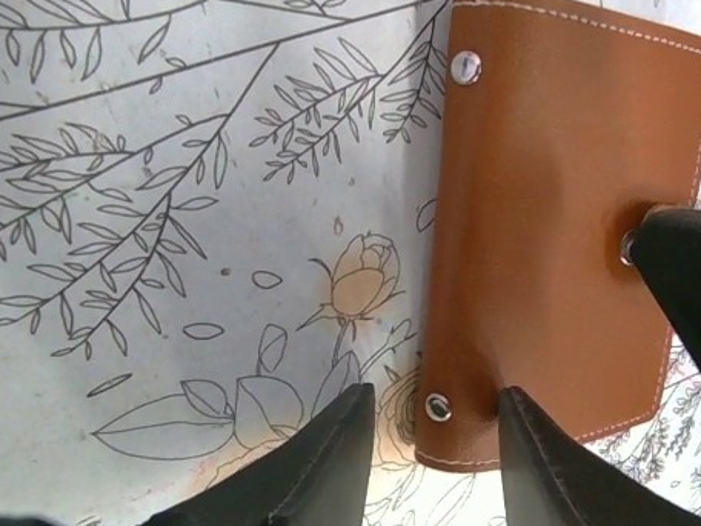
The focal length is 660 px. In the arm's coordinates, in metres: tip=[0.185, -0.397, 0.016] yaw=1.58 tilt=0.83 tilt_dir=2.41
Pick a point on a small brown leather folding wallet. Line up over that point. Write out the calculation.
Small brown leather folding wallet: at (580, 85)
Spot straight below the gripper: (424, 391)
Error right in the image ≈ 0.035 m
Error up in the image ≈ 0.068 m
Image right, in the arm's axes = (cos(yaw), sin(yaw)) = (cos(1.58), sin(1.58)) = (-0.009, 1.000)
Image up, in the arm's axes = (-sin(yaw), cos(yaw)) = (-1.000, -0.009)
Move = error right × image right + error up × image up = 0.035 × (-0.009, 1.000) + 0.068 × (-1.000, -0.009) = (-0.068, 0.034) m
Target = tip + move = (0.185, -0.397) + (-0.068, 0.034) = (0.117, -0.363) m
Length of the move = √((-0.068)² + 0.034²) = 0.076 m
Lined up already (within 0.02 m)? 0.076 ≥ 0.02, so no
